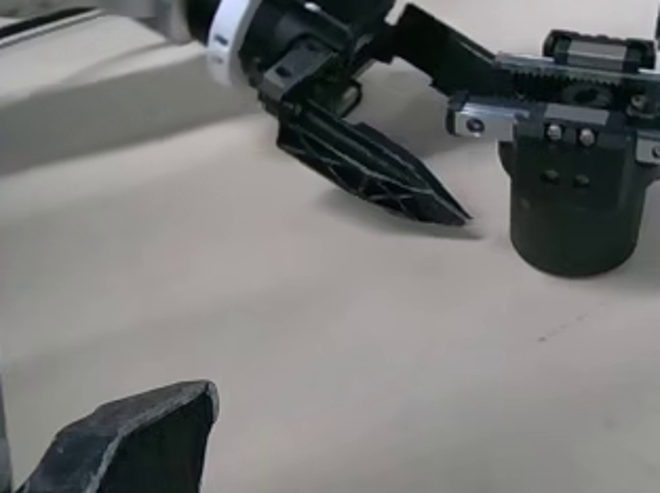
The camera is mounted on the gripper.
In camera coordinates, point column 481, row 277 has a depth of 29 centimeters.
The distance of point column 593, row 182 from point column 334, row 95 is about 11 centimeters.
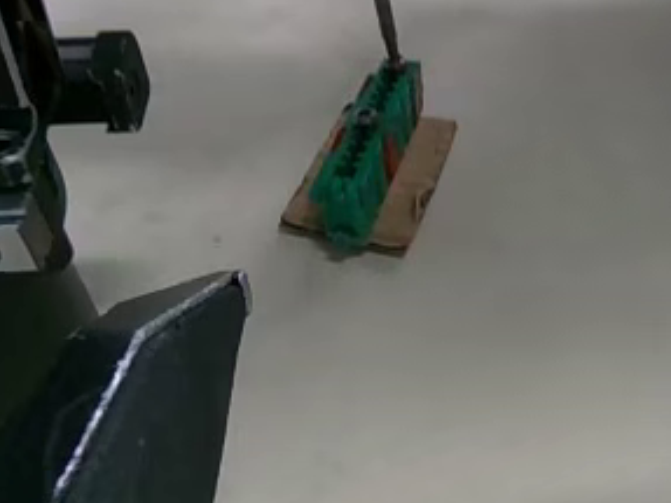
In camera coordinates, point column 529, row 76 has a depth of 22 centimeters.
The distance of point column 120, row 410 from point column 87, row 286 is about 12 centimeters.
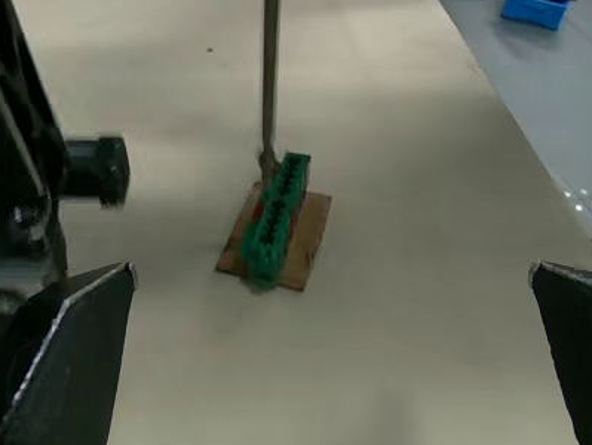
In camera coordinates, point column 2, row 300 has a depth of 9 centimeters.
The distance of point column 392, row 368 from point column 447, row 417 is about 2 centimeters.
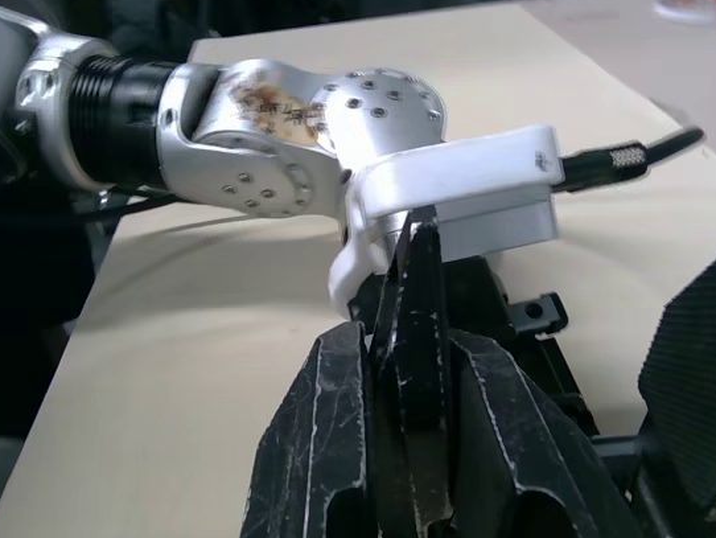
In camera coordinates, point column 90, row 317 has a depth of 26 centimeters.
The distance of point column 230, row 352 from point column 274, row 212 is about 6 centimeters.
